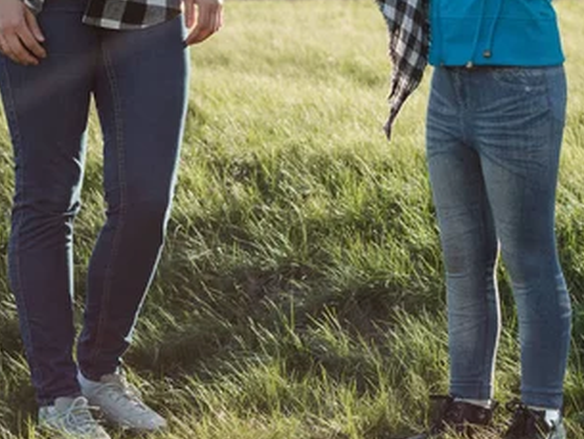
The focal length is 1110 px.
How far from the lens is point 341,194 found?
4.65m

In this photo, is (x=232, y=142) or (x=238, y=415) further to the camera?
(x=232, y=142)

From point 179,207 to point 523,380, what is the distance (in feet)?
7.19

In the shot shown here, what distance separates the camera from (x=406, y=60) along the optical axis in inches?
110

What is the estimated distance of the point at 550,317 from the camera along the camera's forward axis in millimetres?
2766

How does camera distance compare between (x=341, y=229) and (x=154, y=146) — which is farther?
(x=341, y=229)

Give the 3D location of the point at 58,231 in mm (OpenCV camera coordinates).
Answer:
(-647, 32, 3143)

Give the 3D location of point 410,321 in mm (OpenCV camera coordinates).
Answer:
(402, 344, 3736)

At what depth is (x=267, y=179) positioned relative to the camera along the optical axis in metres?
4.89

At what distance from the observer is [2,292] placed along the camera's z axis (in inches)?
170

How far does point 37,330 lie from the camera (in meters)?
3.19

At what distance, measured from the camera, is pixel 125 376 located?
3.60 metres

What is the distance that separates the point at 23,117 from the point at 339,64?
5.40 meters

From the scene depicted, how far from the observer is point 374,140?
16.8 feet

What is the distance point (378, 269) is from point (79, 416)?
1.34 meters

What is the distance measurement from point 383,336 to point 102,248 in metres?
1.07

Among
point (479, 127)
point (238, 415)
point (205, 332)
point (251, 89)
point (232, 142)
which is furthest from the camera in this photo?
point (251, 89)

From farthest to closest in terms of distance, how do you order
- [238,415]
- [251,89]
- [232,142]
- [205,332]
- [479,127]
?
[251,89]
[232,142]
[205,332]
[238,415]
[479,127]

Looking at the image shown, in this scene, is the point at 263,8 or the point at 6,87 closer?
the point at 6,87

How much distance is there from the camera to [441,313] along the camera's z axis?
3.83m

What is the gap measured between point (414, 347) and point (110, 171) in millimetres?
1124

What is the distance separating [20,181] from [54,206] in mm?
116

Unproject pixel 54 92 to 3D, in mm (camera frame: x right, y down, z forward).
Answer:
(-629, -336, 3008)
